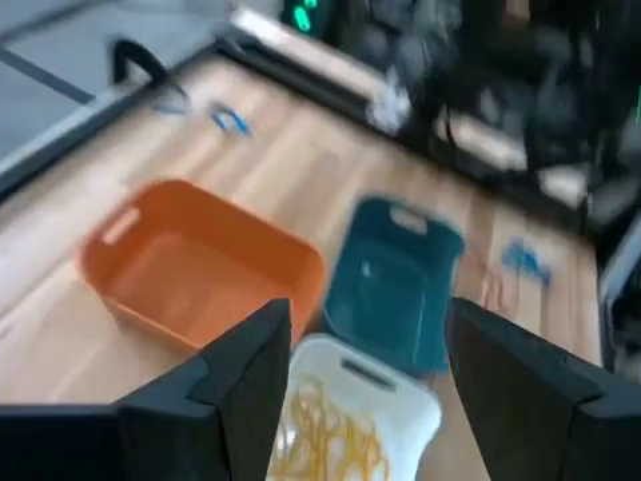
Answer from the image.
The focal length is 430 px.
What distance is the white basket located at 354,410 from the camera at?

43.2 cm

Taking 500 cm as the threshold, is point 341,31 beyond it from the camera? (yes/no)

no

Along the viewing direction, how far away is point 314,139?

69.4 cm

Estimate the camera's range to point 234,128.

65.4 cm

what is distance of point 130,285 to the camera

44.9 cm

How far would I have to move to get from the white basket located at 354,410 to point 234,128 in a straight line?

43.7 cm

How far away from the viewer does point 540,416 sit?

6.6 cm

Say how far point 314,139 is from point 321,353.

39.8 cm

